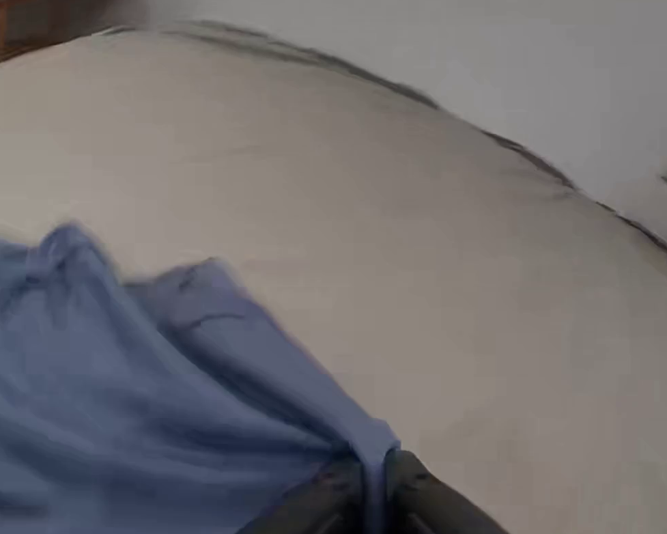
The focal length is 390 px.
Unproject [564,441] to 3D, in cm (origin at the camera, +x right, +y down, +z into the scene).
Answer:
(20.6, 15.8, 28.5)

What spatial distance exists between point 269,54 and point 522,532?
3.415 feet

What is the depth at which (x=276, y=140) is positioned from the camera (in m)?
0.52

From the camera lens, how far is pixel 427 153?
2.308 feet

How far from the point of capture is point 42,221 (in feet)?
0.91

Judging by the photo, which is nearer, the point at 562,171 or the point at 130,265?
the point at 130,265

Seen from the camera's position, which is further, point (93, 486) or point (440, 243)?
point (440, 243)

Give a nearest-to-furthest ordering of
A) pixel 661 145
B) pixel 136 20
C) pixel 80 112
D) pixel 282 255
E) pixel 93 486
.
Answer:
pixel 93 486 < pixel 282 255 < pixel 80 112 < pixel 661 145 < pixel 136 20

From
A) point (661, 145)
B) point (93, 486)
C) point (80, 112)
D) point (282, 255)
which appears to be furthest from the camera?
point (661, 145)

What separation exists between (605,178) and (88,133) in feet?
4.48

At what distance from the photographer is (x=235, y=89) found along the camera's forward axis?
627mm

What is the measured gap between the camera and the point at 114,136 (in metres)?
0.41

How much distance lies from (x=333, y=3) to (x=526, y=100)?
636mm

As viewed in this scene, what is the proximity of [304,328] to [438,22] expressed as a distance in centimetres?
103.0

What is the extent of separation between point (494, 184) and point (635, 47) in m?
0.74

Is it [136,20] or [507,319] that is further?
[136,20]

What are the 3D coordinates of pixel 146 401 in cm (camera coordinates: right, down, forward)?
(-10.2, 7.0, 18.6)

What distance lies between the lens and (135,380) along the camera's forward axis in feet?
0.63

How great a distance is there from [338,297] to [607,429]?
314 millimetres

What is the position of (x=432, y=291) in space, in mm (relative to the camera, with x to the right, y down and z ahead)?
(100, 25, 384)

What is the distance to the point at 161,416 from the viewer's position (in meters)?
0.18

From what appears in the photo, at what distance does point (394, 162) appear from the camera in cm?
60.7

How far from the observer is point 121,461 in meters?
0.17
